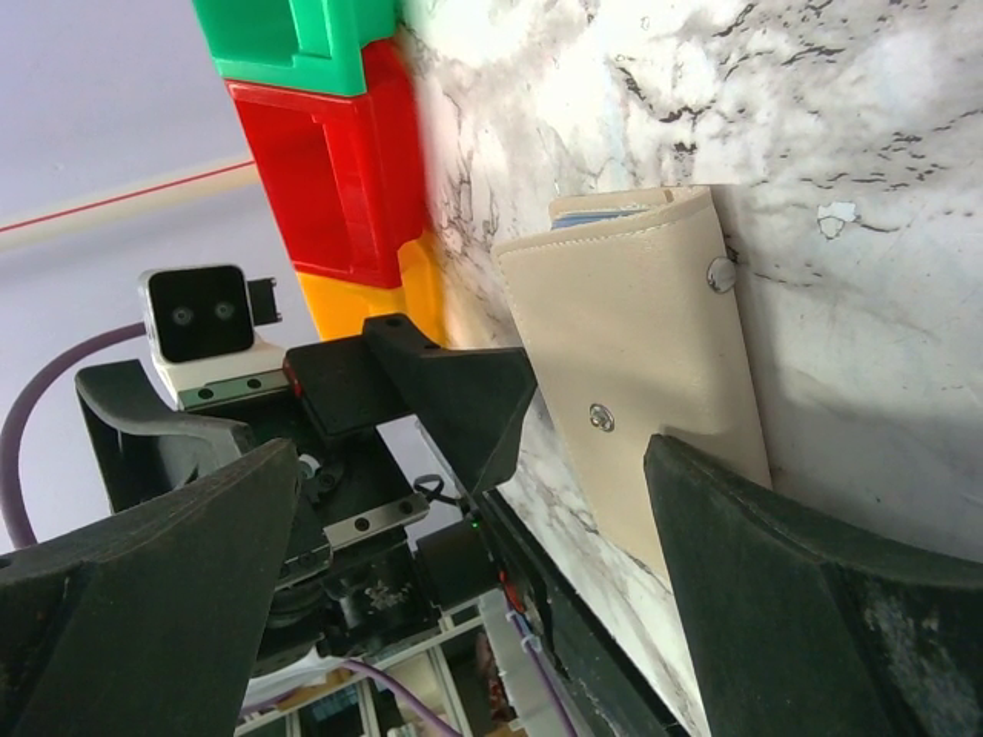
Side offset from my fingertips to the white pipe (centimeters)? Number only. Count right as positive.
=> -20.8
distance from camera to the white pipe (centimeters)? Number only.
=> 47.7
